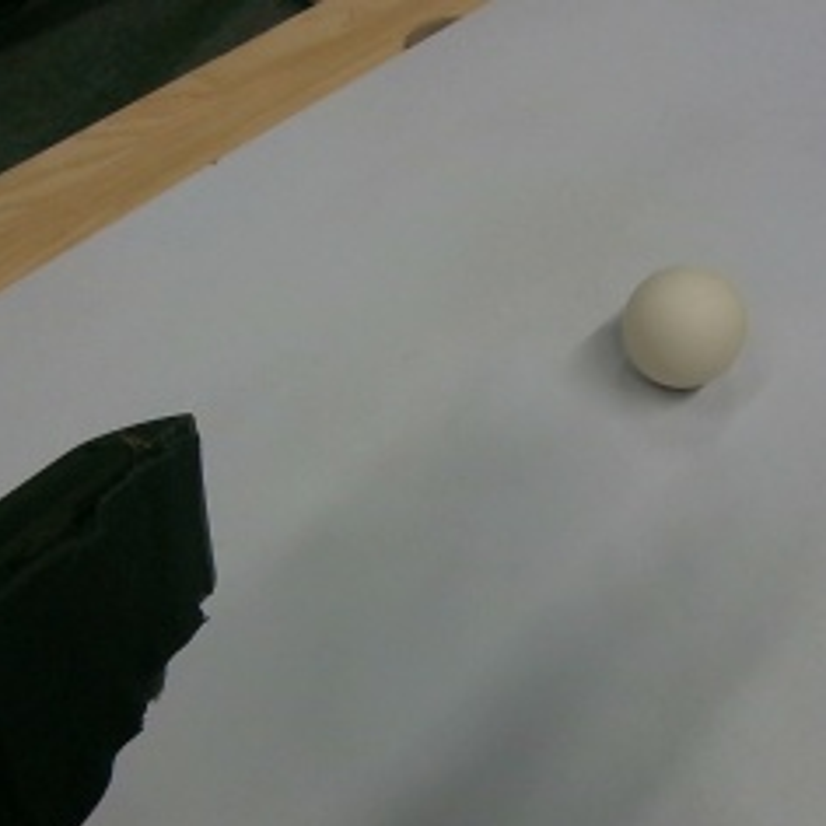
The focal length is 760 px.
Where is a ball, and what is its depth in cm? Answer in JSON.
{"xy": [680, 327], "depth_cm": 23.6}
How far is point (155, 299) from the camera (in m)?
0.29
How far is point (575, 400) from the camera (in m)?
0.26
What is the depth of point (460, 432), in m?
0.26
